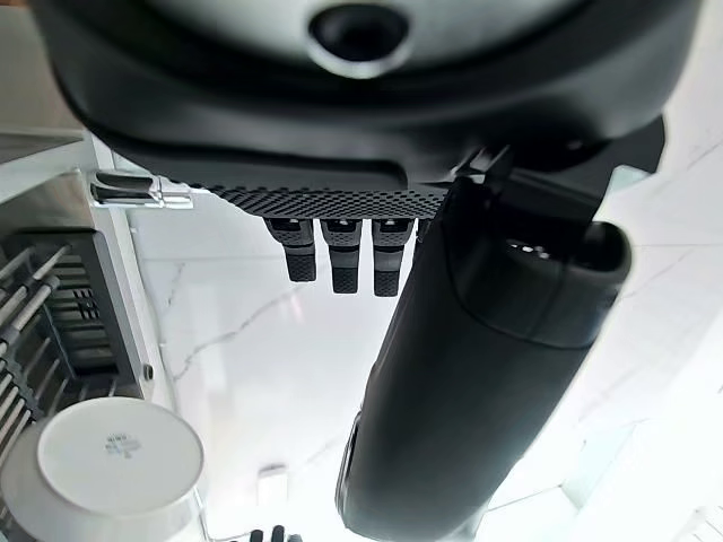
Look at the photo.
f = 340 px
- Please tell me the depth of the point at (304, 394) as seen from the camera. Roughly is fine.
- 79 centimetres.
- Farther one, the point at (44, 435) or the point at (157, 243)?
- The point at (157, 243).
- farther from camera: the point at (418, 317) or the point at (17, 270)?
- The point at (17, 270).
